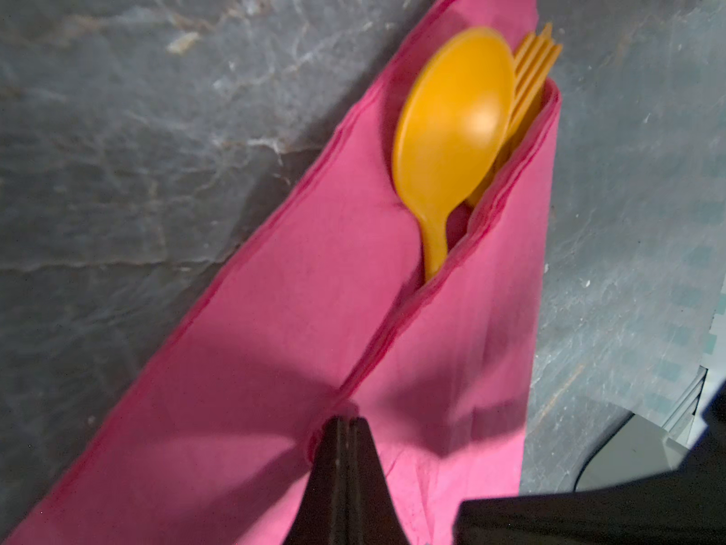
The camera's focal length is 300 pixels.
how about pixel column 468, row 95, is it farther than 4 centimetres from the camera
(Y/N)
Y

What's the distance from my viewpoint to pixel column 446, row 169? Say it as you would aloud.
Nine centimetres

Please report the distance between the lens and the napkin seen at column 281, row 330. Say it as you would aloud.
Eight centimetres

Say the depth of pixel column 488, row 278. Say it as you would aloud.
Eleven centimetres

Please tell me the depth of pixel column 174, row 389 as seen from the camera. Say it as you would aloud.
Seven centimetres

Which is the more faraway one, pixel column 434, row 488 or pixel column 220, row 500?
Pixel column 434, row 488

